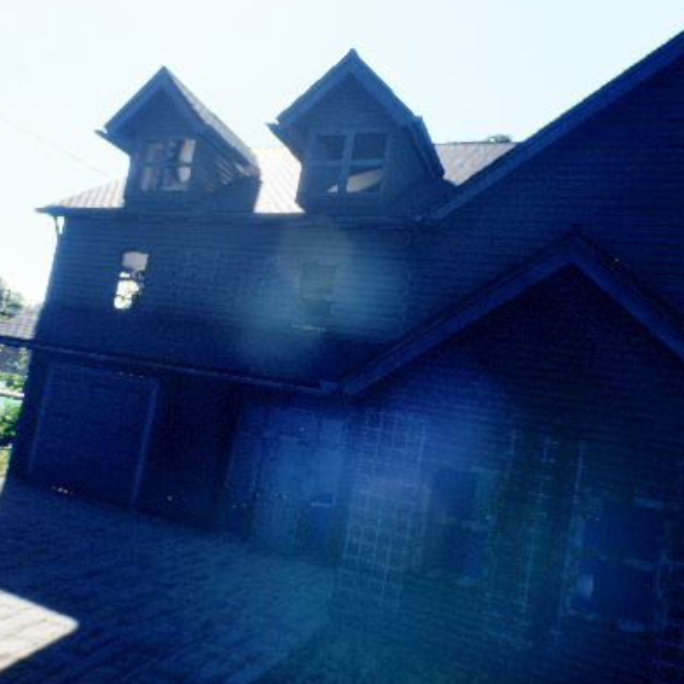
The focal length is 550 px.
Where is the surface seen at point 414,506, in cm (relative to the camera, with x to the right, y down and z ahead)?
(103, 233, 769)

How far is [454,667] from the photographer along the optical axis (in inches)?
276

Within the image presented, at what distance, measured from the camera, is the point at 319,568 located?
1028 cm

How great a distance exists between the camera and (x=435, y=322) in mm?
7445

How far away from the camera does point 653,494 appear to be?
6657mm

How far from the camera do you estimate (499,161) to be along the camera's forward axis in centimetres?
1025

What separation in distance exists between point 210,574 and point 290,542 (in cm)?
236

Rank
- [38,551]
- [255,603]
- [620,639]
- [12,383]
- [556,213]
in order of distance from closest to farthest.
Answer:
[620,639] < [255,603] < [38,551] < [556,213] < [12,383]

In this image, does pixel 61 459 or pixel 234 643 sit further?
pixel 61 459

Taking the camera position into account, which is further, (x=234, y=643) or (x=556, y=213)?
(x=556, y=213)

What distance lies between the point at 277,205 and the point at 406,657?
9415 millimetres

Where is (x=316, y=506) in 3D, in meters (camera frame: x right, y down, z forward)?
(-0.79, 5.07, 16.81)

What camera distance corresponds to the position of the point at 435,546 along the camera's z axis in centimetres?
787

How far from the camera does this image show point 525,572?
7.01 metres

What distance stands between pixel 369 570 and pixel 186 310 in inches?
300

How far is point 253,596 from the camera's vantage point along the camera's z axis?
27.1ft

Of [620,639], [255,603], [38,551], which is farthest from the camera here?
[38,551]

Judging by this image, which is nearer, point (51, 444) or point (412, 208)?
point (412, 208)

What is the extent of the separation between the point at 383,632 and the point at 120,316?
9559 millimetres

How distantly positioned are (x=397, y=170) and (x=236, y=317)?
15.7ft

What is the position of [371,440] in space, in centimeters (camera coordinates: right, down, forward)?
(44, 146, 810)

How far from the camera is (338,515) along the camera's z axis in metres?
10.7

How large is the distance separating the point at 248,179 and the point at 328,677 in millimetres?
12539
